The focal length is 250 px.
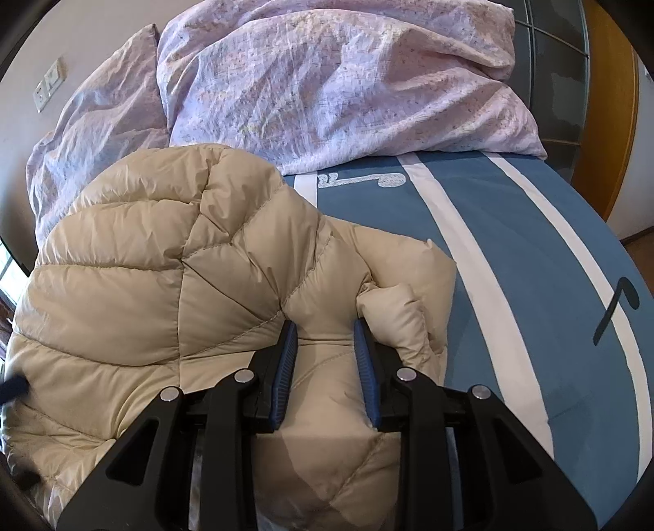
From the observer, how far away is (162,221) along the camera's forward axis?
95mm

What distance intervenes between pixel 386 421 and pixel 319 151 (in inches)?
11.54

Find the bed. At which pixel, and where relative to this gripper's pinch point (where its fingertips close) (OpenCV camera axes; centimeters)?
(511, 245), offset (15.3, -5.3, 3.9)

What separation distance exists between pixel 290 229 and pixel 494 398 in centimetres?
10.9

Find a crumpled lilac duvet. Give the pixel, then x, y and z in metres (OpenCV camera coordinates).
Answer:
(327, 82), at (0.002, -0.208, 0.232)

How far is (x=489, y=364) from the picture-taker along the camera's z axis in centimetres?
11.6

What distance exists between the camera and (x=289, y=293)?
0.12m

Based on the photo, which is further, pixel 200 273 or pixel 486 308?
pixel 486 308

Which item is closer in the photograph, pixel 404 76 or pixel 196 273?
pixel 196 273

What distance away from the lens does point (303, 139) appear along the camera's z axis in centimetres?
28.2

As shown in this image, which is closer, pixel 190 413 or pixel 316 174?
pixel 190 413

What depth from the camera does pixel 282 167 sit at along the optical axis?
0.31 metres

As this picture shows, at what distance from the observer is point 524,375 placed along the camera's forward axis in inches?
4.07

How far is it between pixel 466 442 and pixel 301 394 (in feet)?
0.20

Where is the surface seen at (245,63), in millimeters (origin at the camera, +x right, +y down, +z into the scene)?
(-97, -243, 219)

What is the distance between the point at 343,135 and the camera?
0.27 m

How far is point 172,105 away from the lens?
27.1cm

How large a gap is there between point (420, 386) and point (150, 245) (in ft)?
0.39

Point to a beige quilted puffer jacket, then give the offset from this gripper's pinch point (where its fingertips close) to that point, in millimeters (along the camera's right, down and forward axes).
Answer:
(172, 294), offset (-67, -24, -36)

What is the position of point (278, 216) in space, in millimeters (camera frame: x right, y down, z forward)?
(-22, -23, 115)
